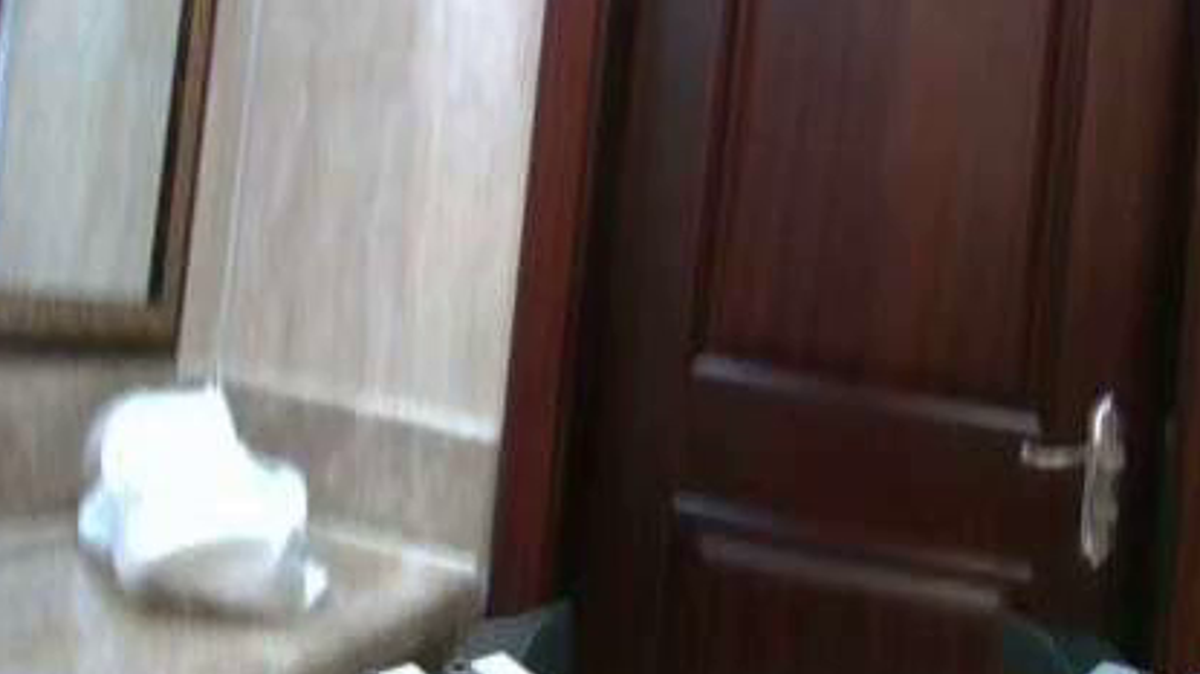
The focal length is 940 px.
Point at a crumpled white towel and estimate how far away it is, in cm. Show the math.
Location: (192, 513)
Opposite edges: (88, 482), (309, 510)
Apparent size = √((309 - 88)² + (510 - 482)²) = 223 px
Physical size ≈ 18.9 cm
Distance = focal length · physical size / apparent size = 940 · 18.9 / 223 = 79.7 cm
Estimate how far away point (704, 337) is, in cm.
114.3
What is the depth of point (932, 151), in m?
1.123
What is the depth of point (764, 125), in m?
1.147
